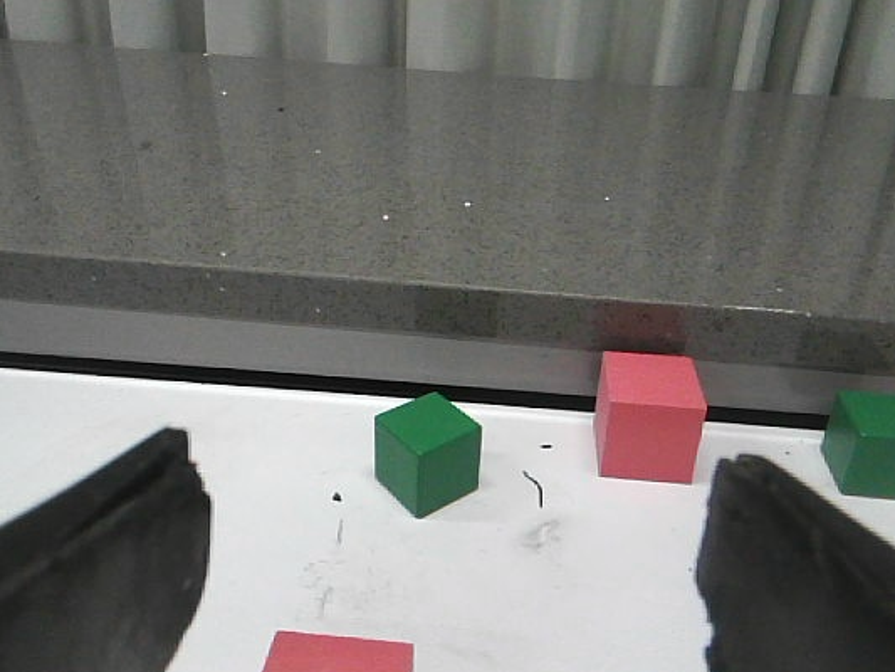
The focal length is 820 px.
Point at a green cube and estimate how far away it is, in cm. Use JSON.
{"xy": [882, 442], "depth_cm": 51.0}
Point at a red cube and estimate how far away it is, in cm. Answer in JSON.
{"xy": [650, 417], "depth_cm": 51.1}
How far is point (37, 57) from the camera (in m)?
1.08
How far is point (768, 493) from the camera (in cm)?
9.5
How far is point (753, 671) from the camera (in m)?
0.10
